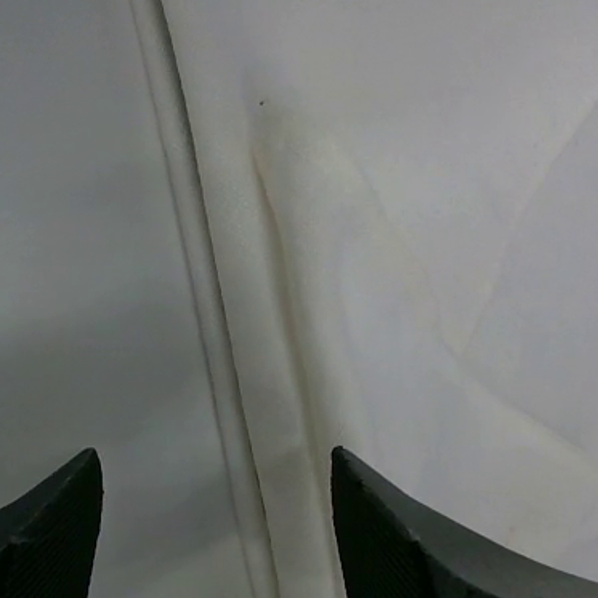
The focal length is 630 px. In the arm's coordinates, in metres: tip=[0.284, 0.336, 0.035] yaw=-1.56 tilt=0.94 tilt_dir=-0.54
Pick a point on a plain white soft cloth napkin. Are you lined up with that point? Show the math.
Plain white soft cloth napkin: pixel (444, 188)
Going straight down, the gripper lands at: (164, 441)
Offset right in the picture ≈ 0.109 m
Offset up in the picture ≈ 0.076 m
Picture right, in the arm's axes = (cos(yaw), sin(yaw)) = (cos(-1.56), sin(-1.56)) = (0.011, -1.000)
Picture up, in the arm's axes = (-sin(yaw), cos(yaw)) = (1.000, 0.011)
Move = offset right * picture right + offset up * picture up = 0.109 * (0.011, -1.000) + 0.076 * (1.000, 0.011) = (0.077, -0.108) m
Target = tip + move = (0.284, 0.336) + (0.077, -0.108) = (0.361, 0.228) m
Length of the move = sqrt(0.077^2 + (-0.108)^2) = 0.133 m
Lined up (within 0.02 m)? 0.133 >= 0.02, so no
